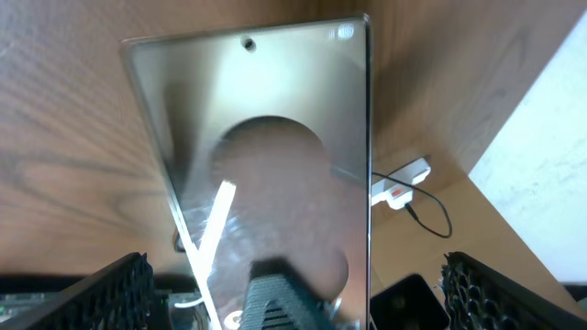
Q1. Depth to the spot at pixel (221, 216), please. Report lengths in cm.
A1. 11.7 cm

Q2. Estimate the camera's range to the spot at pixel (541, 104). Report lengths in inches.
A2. 20.6 in

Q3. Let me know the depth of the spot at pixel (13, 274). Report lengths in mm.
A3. 315 mm

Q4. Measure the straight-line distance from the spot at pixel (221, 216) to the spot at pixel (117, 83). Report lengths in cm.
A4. 13.2 cm

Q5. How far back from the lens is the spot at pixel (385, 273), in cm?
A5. 90.5 cm

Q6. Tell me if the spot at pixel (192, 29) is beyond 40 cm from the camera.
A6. no

